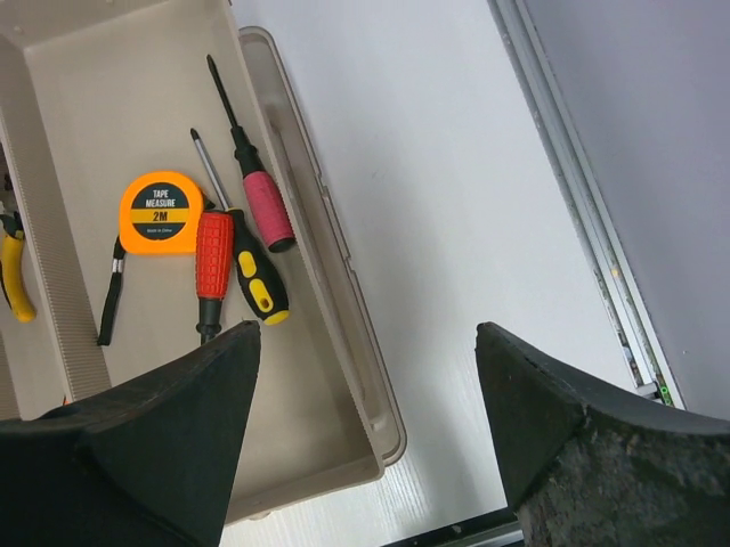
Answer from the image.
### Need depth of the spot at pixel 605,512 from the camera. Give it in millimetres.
70 millimetres.

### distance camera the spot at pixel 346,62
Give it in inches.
21.1 inches.

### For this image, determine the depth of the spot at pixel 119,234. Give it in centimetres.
29.8 centimetres.

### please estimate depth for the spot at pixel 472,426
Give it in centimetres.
47.7 centimetres.

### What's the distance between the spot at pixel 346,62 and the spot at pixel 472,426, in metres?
0.447 metres.

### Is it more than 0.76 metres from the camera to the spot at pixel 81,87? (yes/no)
No.

